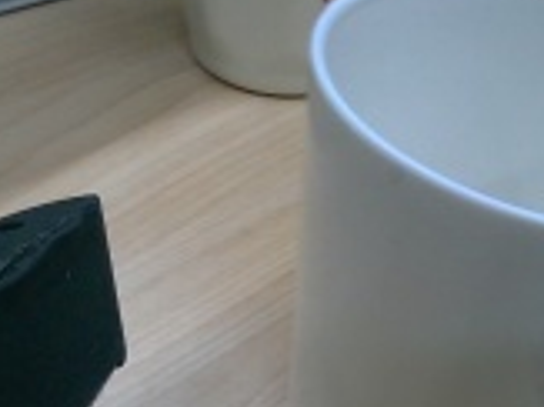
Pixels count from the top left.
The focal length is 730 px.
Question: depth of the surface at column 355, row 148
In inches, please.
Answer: 3.7

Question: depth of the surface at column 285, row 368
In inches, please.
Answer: 7.3

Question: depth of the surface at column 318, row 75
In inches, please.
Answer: 3.9

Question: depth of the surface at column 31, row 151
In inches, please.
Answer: 9.8

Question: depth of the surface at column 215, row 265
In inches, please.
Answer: 8.4

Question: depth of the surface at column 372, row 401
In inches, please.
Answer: 4.6

